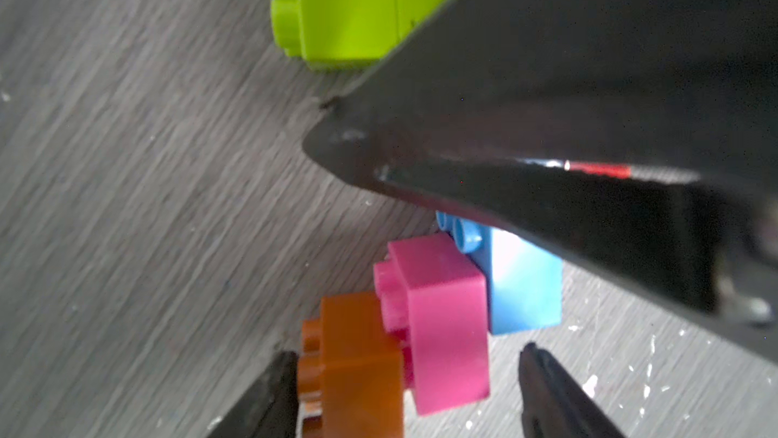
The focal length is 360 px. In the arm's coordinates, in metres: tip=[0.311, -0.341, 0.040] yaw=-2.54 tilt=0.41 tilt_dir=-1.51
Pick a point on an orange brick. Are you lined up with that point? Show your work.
Orange brick: pixel (361, 394)
Spot straight below the gripper: (404, 375)
Error right in the image ≈ -0.012 m
Error up in the image ≈ 0.006 m (measured parallel to the ground, though from here the point appears below the landing spot)
Image right, in the arm's axes = (cos(yaw), sin(yaw)) = (cos(-2.54), sin(-2.54)) = (-0.824, -0.566)
Image up, in the arm's axes = (-sin(yaw), cos(yaw)) = (0.566, -0.824)
Move = error right * image right + error up * image up = -0.012 * (-0.824, -0.566) + 0.006 * (0.566, -0.824) = (0.013, 0.002) m
Target = tip + move = (0.311, -0.341) + (0.013, 0.002) = (0.324, -0.339) m
Distance to move = sqrt(0.013^2 + 0.002^2) = 0.013 m
Lined up (within 0.02 m)? 0.013 < 0.02, so yes
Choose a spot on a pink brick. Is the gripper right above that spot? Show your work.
Pink brick: pixel (440, 321)
Spot straight below the gripper: (404, 375)
Error right in the image ≈ 0.005 m
Error up in the image ≈ 0.020 m
Image right, in the arm's axes = (cos(yaw), sin(yaw)) = (cos(-2.54), sin(-2.54)) = (-0.824, -0.566)
Image up, in the arm's axes = (-sin(yaw), cos(yaw)) = (0.566, -0.824)
Move = error right * image right + error up * image up = 0.005 * (-0.824, -0.566) + 0.020 * (0.566, -0.824) = (0.007, -0.019) m
Target = tip + move = (0.311, -0.341) + (0.007, -0.019) = (0.318, -0.360) m
Distance to move = sqrt(0.007^2 + (-0.019)^2) = 0.02025 m
Lined up (within 0.02 m)? 0.02025 >= 0.02, so no
